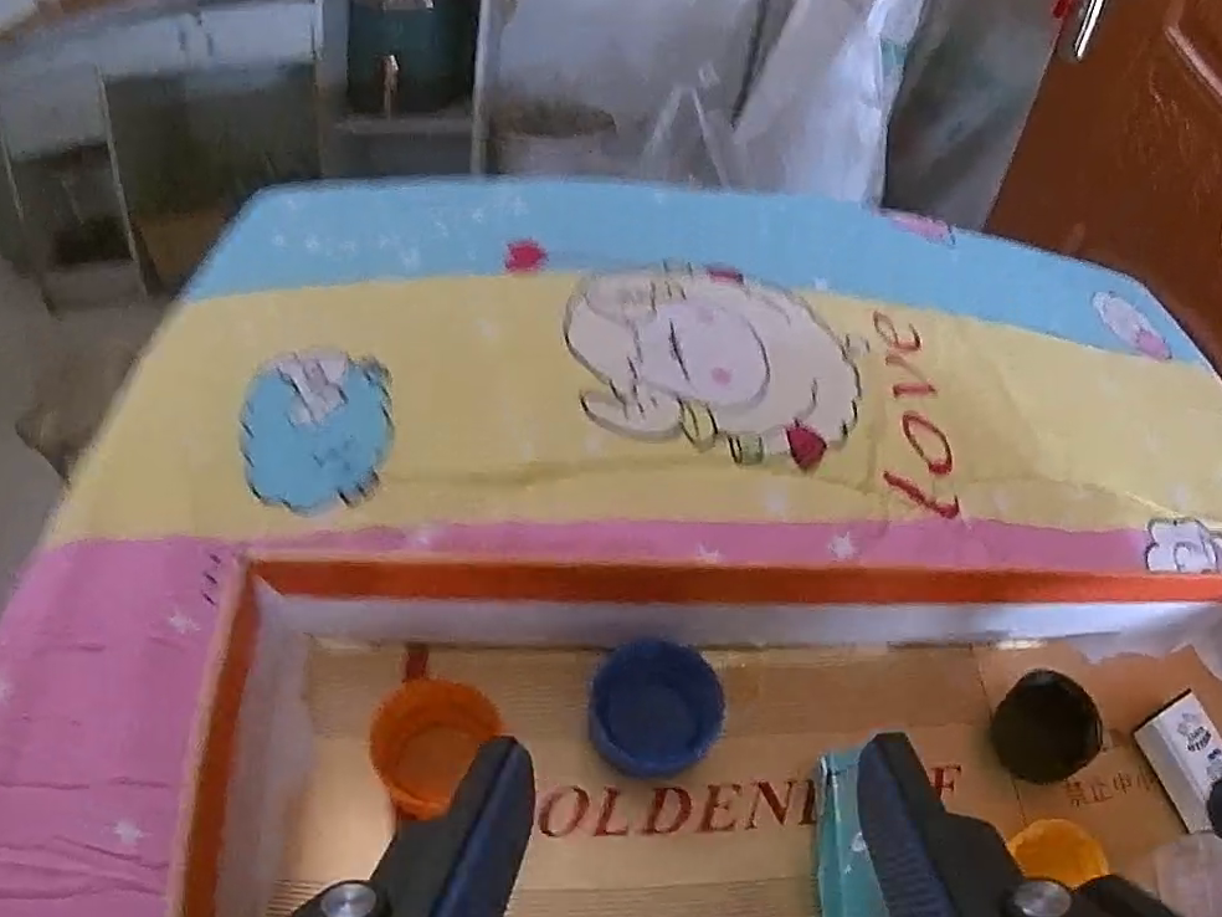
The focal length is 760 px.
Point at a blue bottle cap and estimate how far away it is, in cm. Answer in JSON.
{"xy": [656, 693], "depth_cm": 17.1}
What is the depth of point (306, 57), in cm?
107.2
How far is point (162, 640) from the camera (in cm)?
16.3
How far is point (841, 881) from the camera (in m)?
0.145
